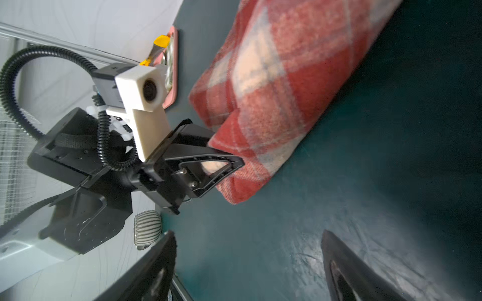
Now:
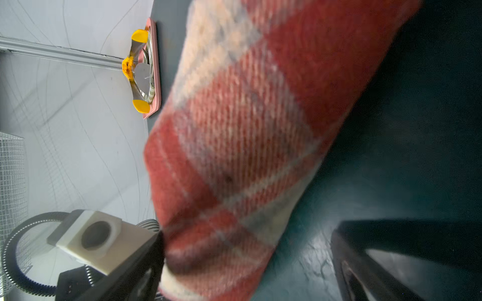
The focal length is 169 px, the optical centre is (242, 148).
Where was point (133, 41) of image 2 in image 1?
[155, 45]
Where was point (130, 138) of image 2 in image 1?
hidden
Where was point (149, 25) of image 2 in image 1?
[172, 31]
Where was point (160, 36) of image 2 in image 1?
[181, 42]
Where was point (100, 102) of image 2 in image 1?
hidden
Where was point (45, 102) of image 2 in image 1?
[65, 92]
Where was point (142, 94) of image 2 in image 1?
hidden
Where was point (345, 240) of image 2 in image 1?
on the gripper
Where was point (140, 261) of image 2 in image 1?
on the gripper
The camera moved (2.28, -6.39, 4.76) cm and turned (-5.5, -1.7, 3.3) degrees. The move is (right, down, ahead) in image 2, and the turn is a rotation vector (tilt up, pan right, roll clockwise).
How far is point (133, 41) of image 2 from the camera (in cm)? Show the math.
Same point in image 1: (155, 45)
Lens distortion: small, but non-square pixels can throw off triangulation
Depth ≈ 50.3 cm
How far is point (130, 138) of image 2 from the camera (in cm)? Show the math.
Same point in image 1: hidden, so can't triangulate
Depth ≈ 68.2 cm
